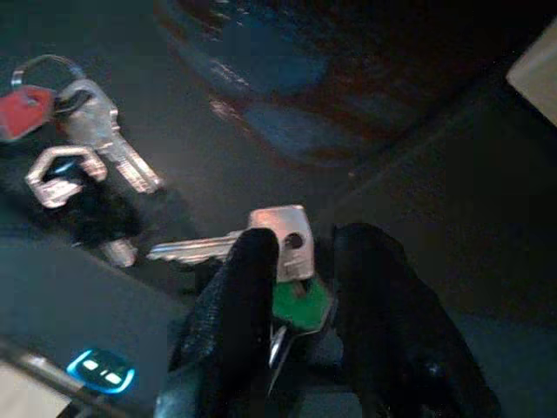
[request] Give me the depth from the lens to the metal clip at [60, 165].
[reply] about 11.7 centimeters
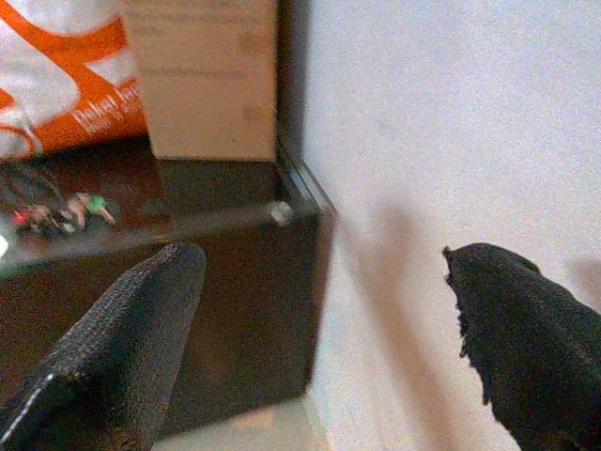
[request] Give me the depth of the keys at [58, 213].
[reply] about 45.4 centimeters
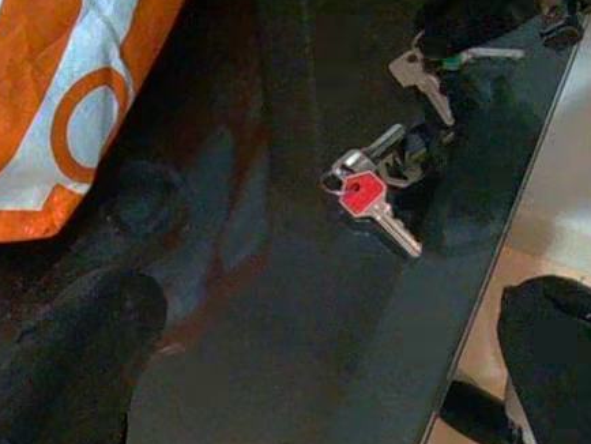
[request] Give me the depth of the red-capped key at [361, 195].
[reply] about 28.1 centimeters
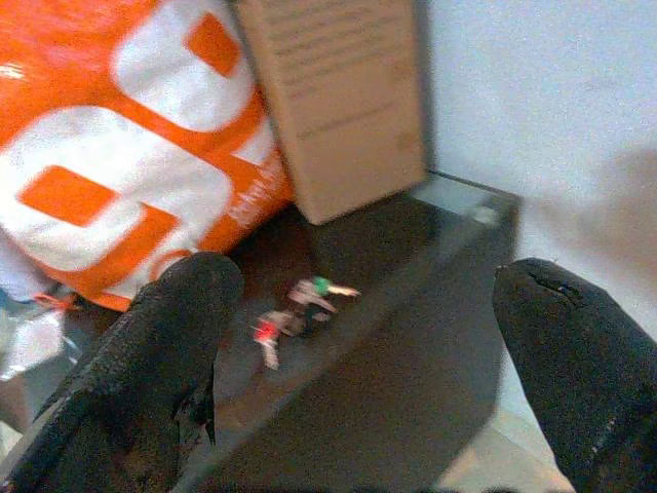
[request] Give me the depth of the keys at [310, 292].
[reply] about 46.3 centimeters
